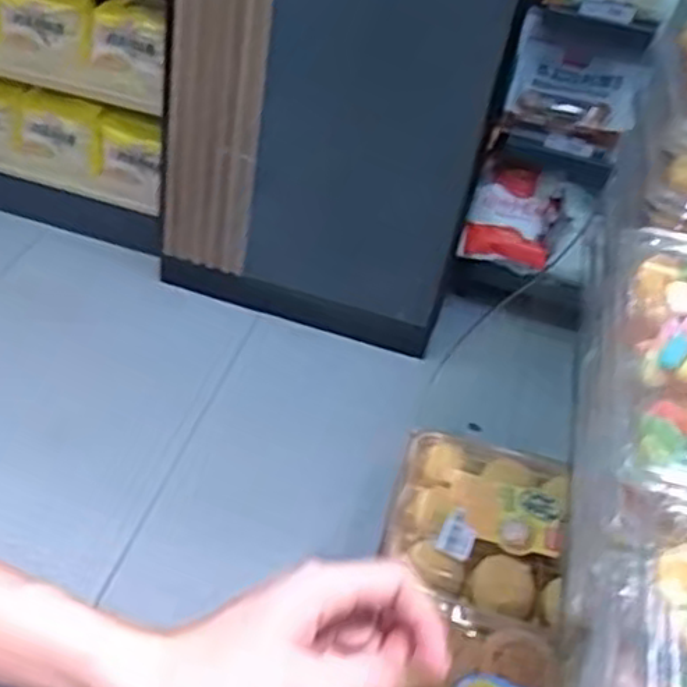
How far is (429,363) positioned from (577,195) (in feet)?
1.56

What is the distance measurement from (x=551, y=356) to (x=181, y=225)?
0.83m

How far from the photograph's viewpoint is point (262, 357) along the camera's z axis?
2.00 metres

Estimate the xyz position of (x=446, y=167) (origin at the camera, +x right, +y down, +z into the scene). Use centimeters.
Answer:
(21.2, -36.7, 185.0)

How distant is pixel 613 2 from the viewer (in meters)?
1.64

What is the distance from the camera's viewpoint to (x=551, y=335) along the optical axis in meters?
1.88

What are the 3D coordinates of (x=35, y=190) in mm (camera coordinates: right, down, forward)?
(-730, -363, 2027)

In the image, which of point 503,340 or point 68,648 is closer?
point 68,648

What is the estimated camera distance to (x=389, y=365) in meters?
1.93

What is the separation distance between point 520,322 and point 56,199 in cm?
109.1

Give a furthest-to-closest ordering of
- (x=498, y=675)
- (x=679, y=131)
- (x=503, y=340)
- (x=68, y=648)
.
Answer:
(x=503, y=340) > (x=498, y=675) > (x=679, y=131) > (x=68, y=648)

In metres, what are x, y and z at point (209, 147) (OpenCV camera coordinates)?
(-0.282, -0.415, 1.827)

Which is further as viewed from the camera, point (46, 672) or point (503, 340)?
point (503, 340)

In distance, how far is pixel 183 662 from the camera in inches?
13.25

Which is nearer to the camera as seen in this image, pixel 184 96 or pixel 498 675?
pixel 498 675

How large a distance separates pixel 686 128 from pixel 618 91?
1.33 meters

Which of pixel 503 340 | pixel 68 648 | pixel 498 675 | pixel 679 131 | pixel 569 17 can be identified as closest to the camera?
pixel 68 648

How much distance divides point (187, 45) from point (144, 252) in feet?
1.64

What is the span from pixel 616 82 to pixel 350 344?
756 millimetres

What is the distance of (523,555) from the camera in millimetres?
836

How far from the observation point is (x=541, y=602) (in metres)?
0.83

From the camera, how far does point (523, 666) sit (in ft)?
2.47

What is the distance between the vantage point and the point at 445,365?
1919 millimetres
